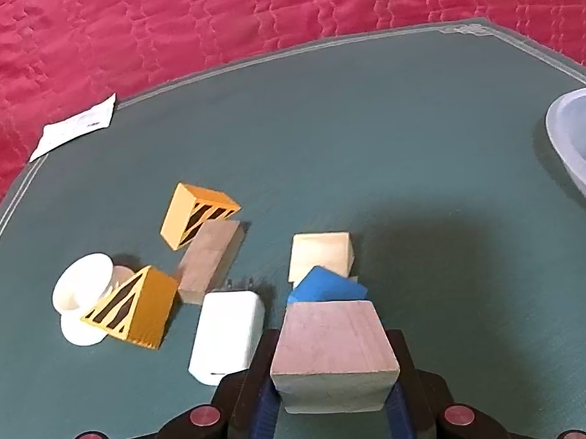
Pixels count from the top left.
Input: To slide the plain wooden block at (334, 361) away from the plain white block at (231, 320), which way should I push it, left or right, from the camera's view?
Output: Right.
Input: A rope from the camera is just long enough to reach the plain wooden block at (334, 361). Would it reach the plain white block at (231, 320) too?
Output: No.
Input: To shift a digital zoom from framing the plain wooden block at (334, 361) to framing the plain white block at (231, 320), which horizontal direction must the view pan in the image, left or right?
Output: Left.
Input: Would it be accurate to say the plain wooden block at (334, 361) is farther from the camera than the plain white block at (231, 320)?
Output: No.
